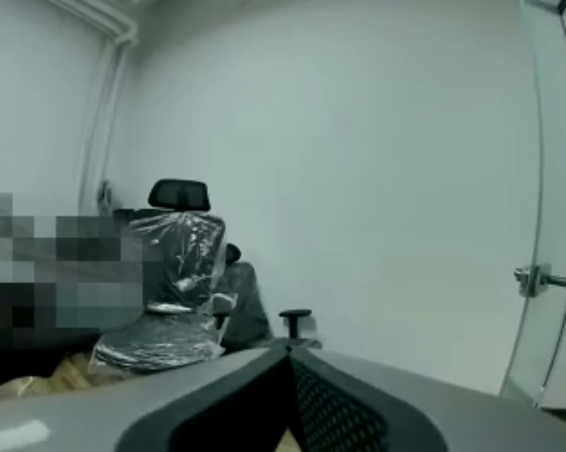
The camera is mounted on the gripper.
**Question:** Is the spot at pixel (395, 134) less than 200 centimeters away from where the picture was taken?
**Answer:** Yes.

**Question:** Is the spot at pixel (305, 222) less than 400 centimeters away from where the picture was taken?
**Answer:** Yes.

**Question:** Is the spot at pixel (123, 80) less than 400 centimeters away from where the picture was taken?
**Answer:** Yes.

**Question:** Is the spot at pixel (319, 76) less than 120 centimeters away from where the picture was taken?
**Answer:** No.

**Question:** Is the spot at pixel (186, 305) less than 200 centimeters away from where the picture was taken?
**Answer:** Yes.

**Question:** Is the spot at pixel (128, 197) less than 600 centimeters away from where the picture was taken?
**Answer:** Yes.

